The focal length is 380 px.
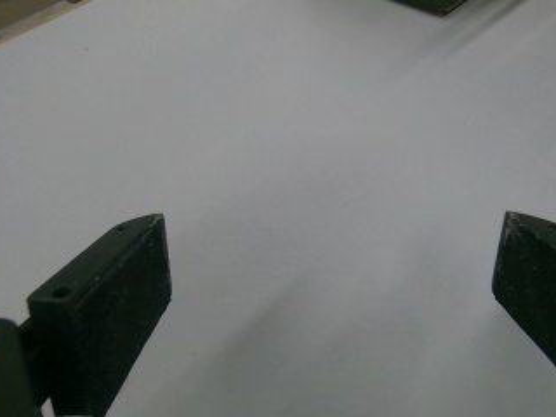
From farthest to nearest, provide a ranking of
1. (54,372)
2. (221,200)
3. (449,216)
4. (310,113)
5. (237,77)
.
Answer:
(237,77) → (310,113) → (221,200) → (449,216) → (54,372)

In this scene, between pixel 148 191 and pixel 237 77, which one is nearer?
pixel 148 191

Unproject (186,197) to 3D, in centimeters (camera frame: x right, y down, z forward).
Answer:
(-4.1, -0.5, 17.3)

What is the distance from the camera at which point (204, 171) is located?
0.181 m

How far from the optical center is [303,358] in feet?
0.396

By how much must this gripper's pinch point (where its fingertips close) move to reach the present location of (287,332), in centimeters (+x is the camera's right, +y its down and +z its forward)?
(-1.0, 3.4, 1.4)

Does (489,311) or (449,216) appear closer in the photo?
(489,311)

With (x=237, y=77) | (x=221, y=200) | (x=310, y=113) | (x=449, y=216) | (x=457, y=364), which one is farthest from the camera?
(x=237, y=77)

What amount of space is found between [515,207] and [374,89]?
0.298 feet

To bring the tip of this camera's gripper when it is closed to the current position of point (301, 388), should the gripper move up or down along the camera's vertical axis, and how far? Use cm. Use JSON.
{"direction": "down", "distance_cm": 4.8}

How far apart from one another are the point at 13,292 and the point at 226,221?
9.4cm

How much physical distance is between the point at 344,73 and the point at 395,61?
0.028m

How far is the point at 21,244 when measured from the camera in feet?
0.579

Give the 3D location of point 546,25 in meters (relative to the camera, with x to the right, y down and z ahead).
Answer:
(0.144, -0.099, 0.196)

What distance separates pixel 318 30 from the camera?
0.235m

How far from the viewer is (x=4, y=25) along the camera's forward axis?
1106mm

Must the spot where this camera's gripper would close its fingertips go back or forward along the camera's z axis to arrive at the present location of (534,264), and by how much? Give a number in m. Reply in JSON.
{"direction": "back", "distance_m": 0.034}

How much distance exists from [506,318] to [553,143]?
82 millimetres

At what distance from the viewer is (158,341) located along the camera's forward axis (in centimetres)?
13.4

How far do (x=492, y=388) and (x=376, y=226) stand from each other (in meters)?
0.064

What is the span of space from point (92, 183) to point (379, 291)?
148mm

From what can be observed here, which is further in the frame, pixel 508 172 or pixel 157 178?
pixel 157 178

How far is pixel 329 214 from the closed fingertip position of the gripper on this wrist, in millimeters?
40

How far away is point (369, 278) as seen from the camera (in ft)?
0.433

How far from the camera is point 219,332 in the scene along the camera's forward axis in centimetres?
13.2

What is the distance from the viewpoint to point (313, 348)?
122 millimetres

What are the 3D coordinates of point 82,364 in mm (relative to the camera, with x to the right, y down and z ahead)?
(-32, 26, 63)
